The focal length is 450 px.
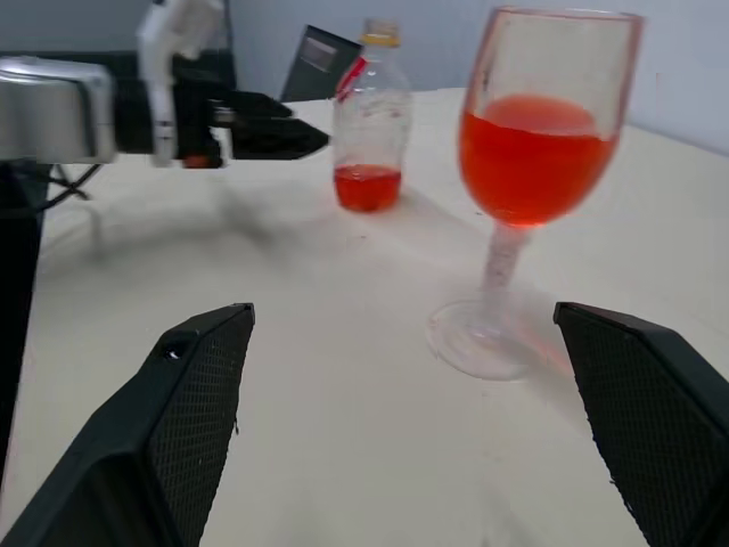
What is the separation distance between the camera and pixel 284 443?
209mm

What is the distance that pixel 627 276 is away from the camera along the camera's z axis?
0.341 meters

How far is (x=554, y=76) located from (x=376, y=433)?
0.173 m

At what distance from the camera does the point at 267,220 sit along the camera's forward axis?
1.255 feet

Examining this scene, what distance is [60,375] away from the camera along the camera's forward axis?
0.239 meters

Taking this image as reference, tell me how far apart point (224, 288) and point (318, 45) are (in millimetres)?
849

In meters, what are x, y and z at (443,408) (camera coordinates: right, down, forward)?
(0.044, 0.070, 0.232)

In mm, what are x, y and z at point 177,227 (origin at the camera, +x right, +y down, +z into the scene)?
(-148, -38, 365)

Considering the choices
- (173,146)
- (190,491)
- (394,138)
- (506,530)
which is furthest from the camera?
(394,138)

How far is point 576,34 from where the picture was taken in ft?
0.533

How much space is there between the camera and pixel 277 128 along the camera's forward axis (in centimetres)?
31.2

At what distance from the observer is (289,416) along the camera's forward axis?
0.221 m

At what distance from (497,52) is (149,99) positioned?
0.205 meters

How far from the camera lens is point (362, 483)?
196 millimetres

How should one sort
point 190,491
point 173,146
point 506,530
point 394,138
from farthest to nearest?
point 394,138 → point 173,146 → point 506,530 → point 190,491

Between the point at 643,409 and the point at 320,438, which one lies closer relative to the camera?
the point at 643,409

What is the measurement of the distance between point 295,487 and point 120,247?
0.239m

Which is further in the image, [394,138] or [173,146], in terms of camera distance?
[394,138]

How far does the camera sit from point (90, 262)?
0.322m

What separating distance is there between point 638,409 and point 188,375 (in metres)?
0.075

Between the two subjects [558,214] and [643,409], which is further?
[558,214]

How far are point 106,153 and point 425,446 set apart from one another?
253 mm

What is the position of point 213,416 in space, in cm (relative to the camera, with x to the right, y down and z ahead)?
(-2.6, 2.5, 7.9)
